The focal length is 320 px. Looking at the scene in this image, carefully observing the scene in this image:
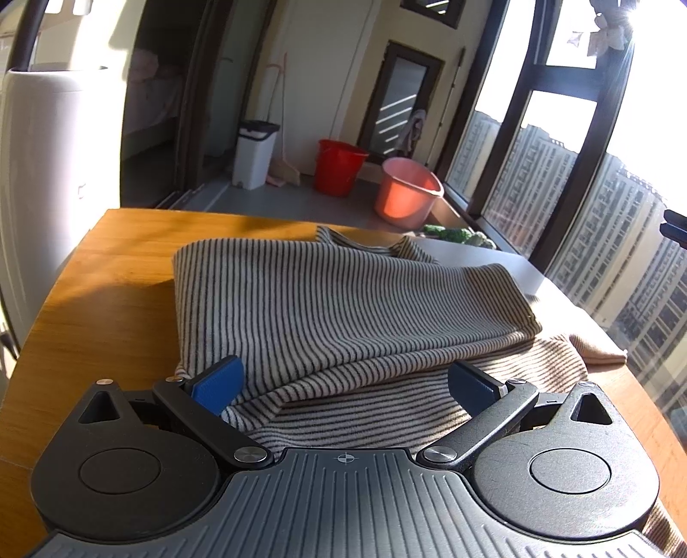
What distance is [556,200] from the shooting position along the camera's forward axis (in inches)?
46.90

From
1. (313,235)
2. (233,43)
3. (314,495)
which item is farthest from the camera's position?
(233,43)

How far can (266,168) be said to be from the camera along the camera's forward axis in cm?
174.9

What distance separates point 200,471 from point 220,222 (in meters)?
0.259

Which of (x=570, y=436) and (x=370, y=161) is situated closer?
(x=570, y=436)

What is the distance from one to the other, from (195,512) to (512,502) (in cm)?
6.1

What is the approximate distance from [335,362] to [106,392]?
0.346ft

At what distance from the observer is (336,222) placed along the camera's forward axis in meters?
1.674

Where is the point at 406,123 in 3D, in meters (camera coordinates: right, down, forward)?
(0.435, -1.136, 2.035)

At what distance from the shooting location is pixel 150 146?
1.646 m

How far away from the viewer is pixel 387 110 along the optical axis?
6.532 ft

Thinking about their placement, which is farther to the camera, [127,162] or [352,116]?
[352,116]

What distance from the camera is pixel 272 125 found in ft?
5.215

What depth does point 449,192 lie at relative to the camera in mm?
2034

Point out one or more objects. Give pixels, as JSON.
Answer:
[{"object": "grey-striped knit garment", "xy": [344, 309]}]

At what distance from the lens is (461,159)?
2017 millimetres

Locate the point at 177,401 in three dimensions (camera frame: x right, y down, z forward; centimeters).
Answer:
(-4.7, 3.3, 7.8)

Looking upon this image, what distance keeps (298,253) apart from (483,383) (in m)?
0.116
